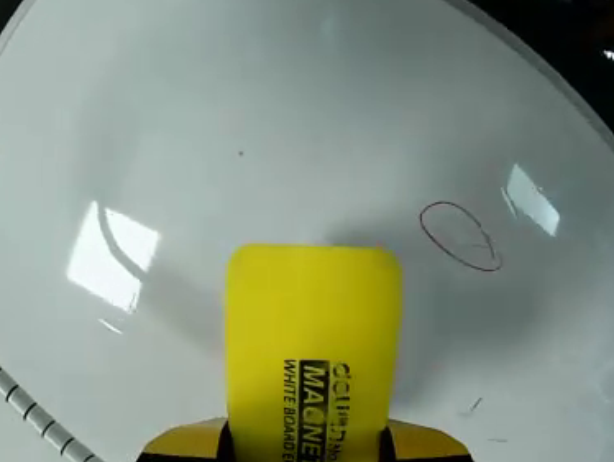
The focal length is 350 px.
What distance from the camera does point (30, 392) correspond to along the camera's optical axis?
0.17 metres

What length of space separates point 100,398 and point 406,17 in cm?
30.9

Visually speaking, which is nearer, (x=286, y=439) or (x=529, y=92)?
(x=286, y=439)

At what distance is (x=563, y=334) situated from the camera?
0.19 m

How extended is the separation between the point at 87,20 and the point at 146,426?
276mm

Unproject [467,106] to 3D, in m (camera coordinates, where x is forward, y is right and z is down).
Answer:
(0.186, 0.096, -0.078)

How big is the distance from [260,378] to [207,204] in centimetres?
11.5

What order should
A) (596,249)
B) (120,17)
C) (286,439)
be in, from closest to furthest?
(286,439) → (120,17) → (596,249)

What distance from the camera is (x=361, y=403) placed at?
8.4cm

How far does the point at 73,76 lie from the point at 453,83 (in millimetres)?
239

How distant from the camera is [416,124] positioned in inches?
7.24

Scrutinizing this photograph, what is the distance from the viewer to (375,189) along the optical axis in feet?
0.60

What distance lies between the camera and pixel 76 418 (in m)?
0.17

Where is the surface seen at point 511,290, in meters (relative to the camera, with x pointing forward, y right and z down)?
(0.189, 0.129, 0.034)

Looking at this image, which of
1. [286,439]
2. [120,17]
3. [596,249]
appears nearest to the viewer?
[286,439]

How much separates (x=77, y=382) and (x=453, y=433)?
9.97 inches

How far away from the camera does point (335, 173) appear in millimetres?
182

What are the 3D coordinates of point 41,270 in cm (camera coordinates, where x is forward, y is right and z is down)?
(17.0, -16.7, 1.9)

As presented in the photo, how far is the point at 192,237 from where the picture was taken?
17.7 centimetres

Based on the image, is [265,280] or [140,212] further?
[140,212]

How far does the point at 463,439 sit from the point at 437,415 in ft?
0.12

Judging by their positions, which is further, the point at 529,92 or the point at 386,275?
the point at 529,92

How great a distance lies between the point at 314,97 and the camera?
181 millimetres
